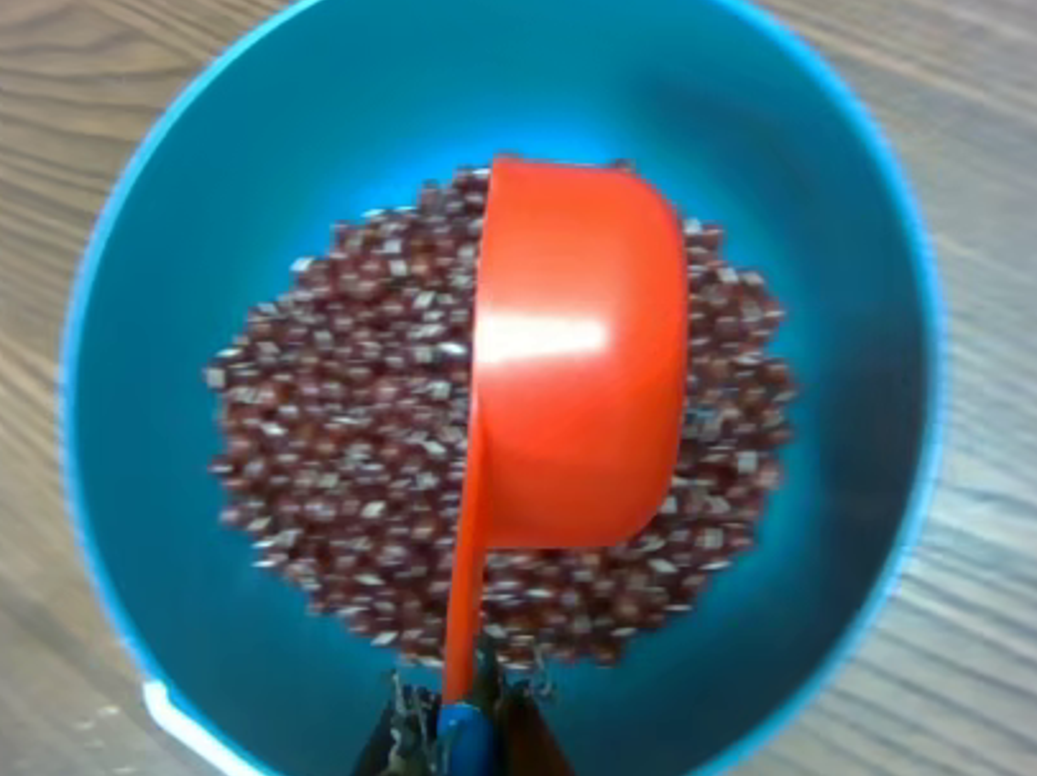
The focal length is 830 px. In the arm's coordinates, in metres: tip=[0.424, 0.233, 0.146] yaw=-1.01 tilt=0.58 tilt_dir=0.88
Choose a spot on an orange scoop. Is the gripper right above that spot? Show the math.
Orange scoop: at (581, 271)
Where the gripper would land: (576, 633)
Offset right in the picture ≈ 0.011 m
Offset up in the picture ≈ 0.057 m
Picture right, in the arm's axes = (cos(yaw), sin(yaw)) = (cos(-1.01), sin(-1.01)) = (0.532, -0.847)
Picture up, in the arm's axes = (-sin(yaw), cos(yaw)) = (0.847, 0.532)
Move = offset right × picture right + offset up × picture up = 0.011 × (0.532, -0.847) + 0.057 × (0.847, 0.532) = (0.054, 0.021) m
Target = tip + move = (0.424, 0.233) + (0.054, 0.021) = (0.478, 0.254) m
Length of the move = √(0.054² + 0.021²) = 0.058 m
Lined up (within 0.02 m)? 0.058 ≥ 0.02, so no
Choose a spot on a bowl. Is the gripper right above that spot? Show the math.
Bowl: at (417, 75)
Where the gripper would land: (576, 633)
Offset right in the picture ≈ -0.032 m
Offset up in the picture ≈ 0.126 m
Picture right, in the arm's axes = (cos(yaw), sin(yaw)) = (cos(-1.01), sin(-1.01)) = (0.532, -0.847)
Picture up, in the arm's axes = (-sin(yaw), cos(yaw)) = (0.847, 0.532)
Move = offset right × picture right + offset up × picture up = -0.032 × (0.532, -0.847) + 0.126 × (0.847, 0.532) = (0.090, 0.094) m
Target = tip + move = (0.424, 0.233) + (0.090, 0.094) = (0.514, 0.327) m
Length of the move = √(0.090² + 0.094²) = 0.130 m
Lined up (within 0.02 m)? 0.130 ≥ 0.02, so no
